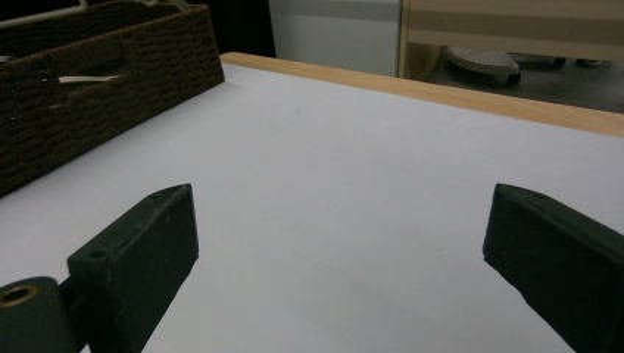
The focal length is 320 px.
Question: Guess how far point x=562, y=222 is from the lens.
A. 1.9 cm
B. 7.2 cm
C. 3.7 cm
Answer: B

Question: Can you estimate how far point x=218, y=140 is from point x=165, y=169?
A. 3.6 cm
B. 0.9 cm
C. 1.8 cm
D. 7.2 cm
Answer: D

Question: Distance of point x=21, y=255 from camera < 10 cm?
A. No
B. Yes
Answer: A

